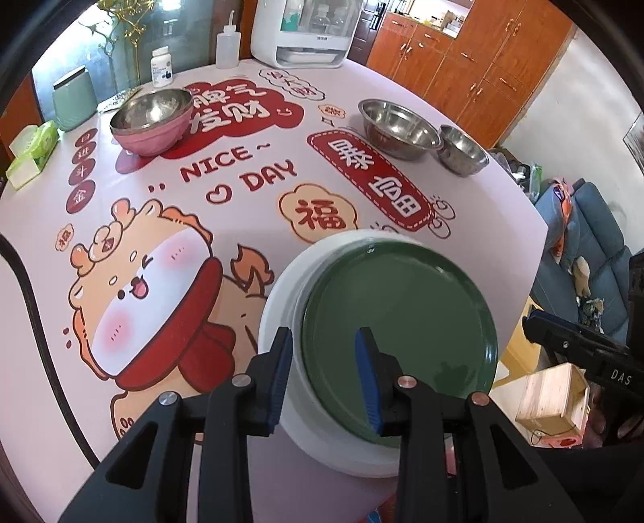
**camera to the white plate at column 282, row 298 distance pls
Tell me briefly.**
The white plate at column 282, row 298 is at a depth of 186 mm.

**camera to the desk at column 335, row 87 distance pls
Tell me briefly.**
The desk at column 335, row 87 is at a depth of 455 mm.

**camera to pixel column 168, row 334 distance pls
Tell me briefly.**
Pixel column 168, row 334 is at a depth of 170 mm.

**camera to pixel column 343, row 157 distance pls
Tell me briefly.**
Pixel column 343, row 157 is at a depth of 317 mm.

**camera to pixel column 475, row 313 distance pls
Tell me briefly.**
Pixel column 475, row 313 is at a depth of 193 mm.

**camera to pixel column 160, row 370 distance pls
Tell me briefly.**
Pixel column 160, row 370 is at a depth of 155 mm.

